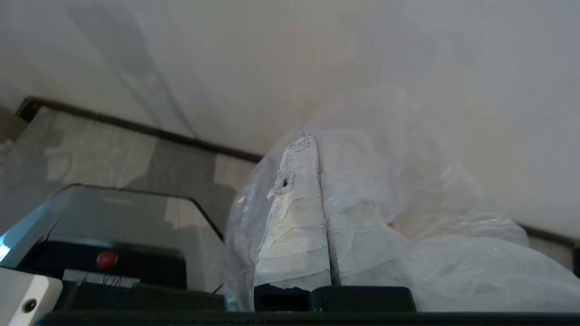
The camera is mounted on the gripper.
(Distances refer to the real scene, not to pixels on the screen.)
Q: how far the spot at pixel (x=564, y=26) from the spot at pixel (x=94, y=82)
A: 86.1 cm
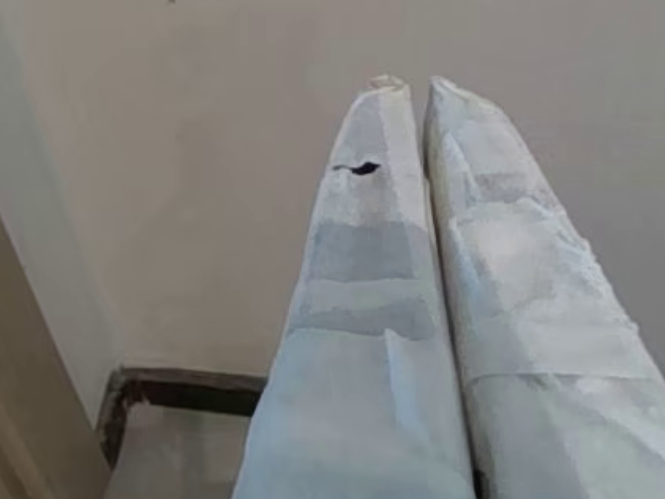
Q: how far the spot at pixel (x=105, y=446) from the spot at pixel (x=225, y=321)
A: 15.1 cm
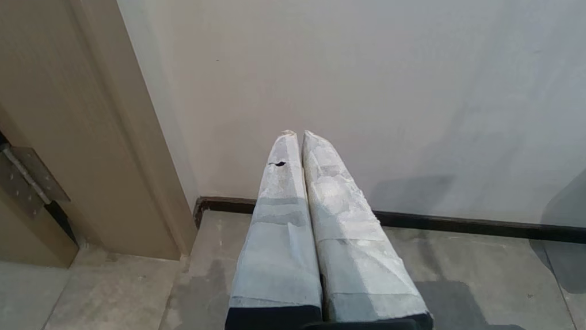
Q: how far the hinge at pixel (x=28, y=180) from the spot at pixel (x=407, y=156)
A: 75.4 cm
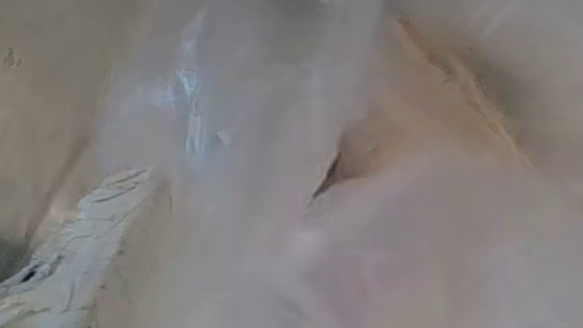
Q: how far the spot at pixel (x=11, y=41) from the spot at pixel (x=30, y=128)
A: 5.9 cm
